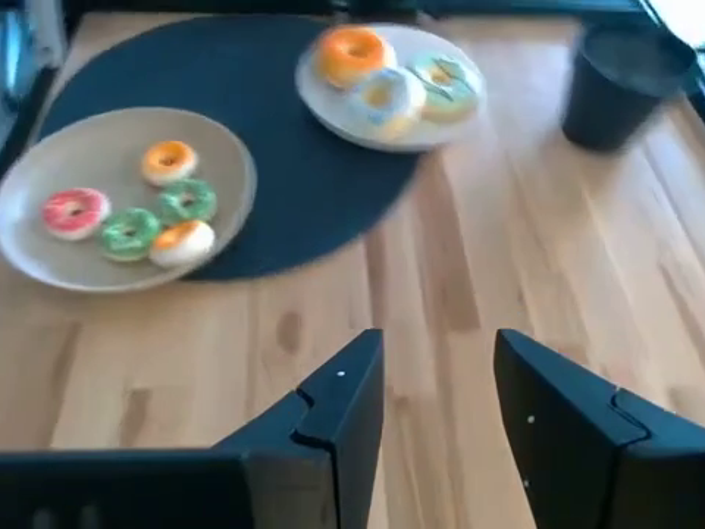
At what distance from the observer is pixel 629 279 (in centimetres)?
40.2

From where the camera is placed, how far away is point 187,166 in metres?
0.430

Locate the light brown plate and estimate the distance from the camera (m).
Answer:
(72, 153), 0.437 m

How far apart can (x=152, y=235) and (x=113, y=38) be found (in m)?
0.316

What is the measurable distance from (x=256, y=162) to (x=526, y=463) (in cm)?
42.5

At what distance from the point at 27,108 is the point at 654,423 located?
598 millimetres

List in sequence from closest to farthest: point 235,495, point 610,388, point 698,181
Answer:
1. point 235,495
2. point 610,388
3. point 698,181

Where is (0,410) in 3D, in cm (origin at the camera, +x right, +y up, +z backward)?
(-23.6, -9.9, -34.5)

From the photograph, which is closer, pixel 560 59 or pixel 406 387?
pixel 406 387

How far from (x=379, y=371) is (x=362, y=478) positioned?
2.0cm

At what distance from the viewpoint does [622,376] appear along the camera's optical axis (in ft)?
1.161

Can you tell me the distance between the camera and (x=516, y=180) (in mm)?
465

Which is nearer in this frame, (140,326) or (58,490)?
(58,490)

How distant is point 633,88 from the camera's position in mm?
400

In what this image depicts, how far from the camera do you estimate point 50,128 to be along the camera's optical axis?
486mm

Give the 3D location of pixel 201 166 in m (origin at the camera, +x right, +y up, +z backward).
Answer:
(-0.134, 0.088, -0.448)

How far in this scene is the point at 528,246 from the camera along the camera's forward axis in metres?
0.422

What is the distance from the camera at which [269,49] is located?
1.848 feet

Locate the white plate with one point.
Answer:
[323, 88]
